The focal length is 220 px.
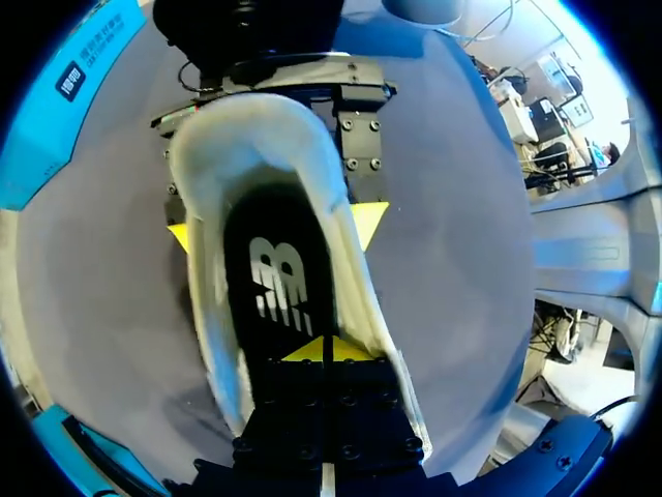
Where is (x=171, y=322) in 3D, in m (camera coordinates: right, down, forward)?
(-0.128, 0.056, 0.137)

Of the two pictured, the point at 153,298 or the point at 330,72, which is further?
the point at 153,298

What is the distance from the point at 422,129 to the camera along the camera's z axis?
0.183 meters

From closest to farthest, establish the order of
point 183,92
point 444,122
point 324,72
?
point 324,72 < point 183,92 < point 444,122

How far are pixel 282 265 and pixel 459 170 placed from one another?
20.3 cm

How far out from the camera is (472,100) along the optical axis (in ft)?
0.673

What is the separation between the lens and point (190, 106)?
7.6 cm

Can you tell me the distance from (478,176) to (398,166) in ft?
0.366

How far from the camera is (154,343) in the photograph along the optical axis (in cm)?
13.2

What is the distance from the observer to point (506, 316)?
0.670ft

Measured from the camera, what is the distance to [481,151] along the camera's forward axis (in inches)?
7.89

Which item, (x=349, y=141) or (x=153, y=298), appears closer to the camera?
(x=349, y=141)

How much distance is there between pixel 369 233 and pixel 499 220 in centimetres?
20.9

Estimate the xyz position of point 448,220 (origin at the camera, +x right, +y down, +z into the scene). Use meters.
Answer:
(0.113, -0.032, 0.184)

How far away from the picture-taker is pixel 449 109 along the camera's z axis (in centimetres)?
19.3

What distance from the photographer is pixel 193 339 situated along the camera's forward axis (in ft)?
0.462

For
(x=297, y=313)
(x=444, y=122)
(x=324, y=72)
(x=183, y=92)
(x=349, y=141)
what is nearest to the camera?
(x=324, y=72)

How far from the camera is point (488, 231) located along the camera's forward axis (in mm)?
197

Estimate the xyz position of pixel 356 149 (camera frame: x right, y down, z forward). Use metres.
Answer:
(0.013, -0.049, 0.095)

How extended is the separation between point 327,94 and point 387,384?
0.132 metres

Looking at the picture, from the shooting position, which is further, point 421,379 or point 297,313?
point 421,379

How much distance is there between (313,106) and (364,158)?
0.373 ft

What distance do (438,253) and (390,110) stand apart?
0.146m
